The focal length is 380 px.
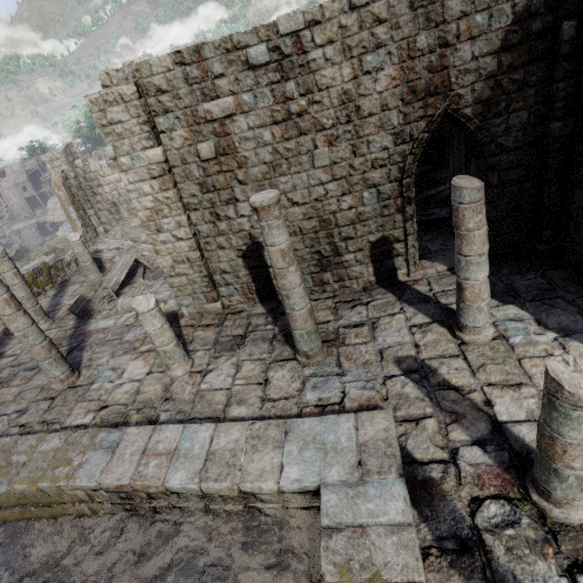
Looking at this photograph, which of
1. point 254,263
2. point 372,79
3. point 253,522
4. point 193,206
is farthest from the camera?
point 254,263

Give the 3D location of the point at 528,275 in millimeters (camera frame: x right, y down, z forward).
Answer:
(5674, -410, 9354)

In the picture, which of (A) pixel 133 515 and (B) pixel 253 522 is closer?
(B) pixel 253 522

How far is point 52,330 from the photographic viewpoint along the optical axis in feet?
44.2

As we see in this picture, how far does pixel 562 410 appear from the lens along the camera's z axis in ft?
13.9

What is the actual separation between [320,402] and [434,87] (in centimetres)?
715

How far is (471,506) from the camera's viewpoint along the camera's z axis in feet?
17.8

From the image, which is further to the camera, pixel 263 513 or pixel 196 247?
pixel 196 247

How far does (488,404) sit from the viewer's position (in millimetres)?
6684

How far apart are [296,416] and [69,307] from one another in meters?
10.5

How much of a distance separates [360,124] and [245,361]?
20.6 feet

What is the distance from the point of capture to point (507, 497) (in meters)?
5.42

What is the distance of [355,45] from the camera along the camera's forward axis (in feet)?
26.0

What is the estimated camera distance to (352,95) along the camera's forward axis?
842cm

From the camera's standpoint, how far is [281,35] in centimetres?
788

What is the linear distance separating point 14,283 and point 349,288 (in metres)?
11.6

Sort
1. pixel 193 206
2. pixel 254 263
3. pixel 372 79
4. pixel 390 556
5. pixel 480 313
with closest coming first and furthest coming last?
pixel 390 556 → pixel 480 313 → pixel 372 79 → pixel 193 206 → pixel 254 263

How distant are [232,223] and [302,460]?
6345mm

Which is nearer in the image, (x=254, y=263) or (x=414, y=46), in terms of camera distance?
(x=414, y=46)

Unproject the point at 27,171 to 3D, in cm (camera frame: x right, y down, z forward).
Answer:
(-5238, -2400, 7110)

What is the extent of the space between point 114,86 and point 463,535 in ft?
34.4

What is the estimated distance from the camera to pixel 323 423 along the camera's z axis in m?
6.74

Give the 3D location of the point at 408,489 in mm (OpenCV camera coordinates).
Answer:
(1721, 2926, 5799)
